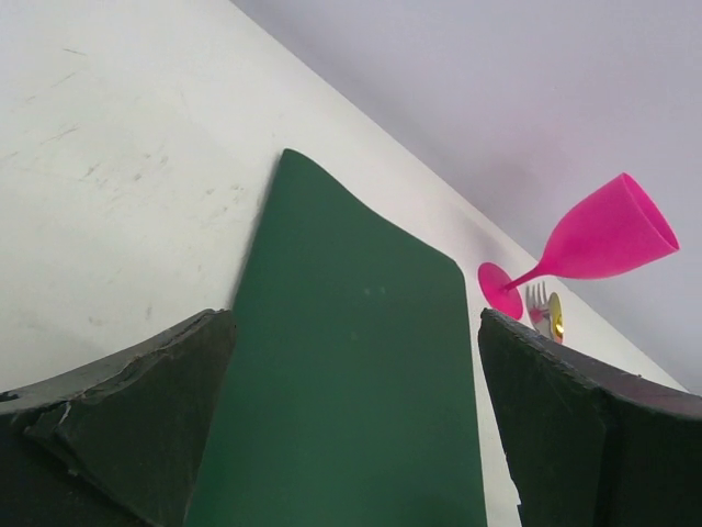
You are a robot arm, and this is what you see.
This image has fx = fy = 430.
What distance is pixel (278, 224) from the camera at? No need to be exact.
Approx. 321 millimeters.
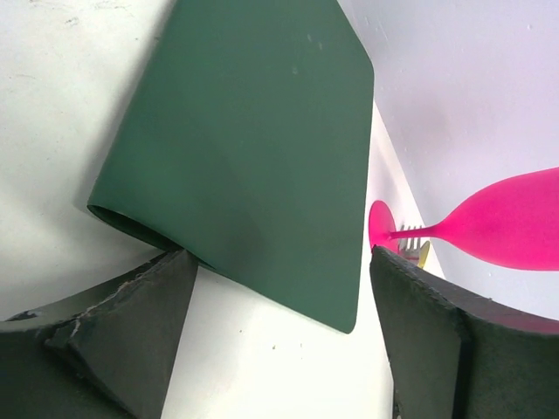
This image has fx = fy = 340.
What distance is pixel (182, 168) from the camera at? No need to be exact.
Approx. 154 millimeters.
